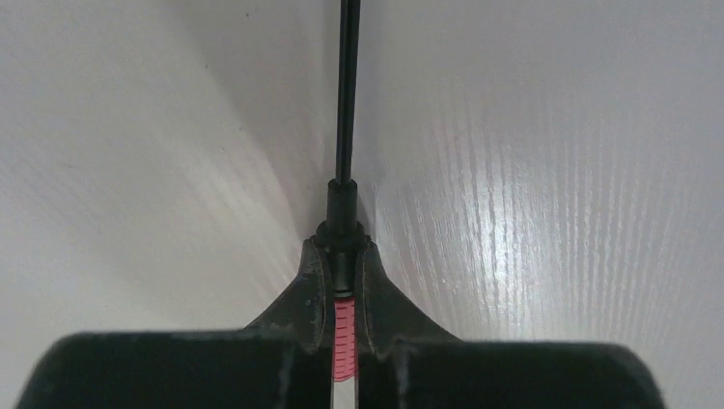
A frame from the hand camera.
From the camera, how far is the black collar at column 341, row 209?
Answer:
About 13.1 cm from the camera.
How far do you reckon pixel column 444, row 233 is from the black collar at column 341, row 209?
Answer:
4.3 cm or so.
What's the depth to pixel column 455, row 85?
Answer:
About 11.2 cm from the camera.
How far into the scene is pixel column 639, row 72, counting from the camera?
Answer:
11.1 cm from the camera.
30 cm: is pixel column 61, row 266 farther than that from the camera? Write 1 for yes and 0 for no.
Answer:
0
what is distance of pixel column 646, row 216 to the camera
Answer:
About 14.8 cm from the camera.
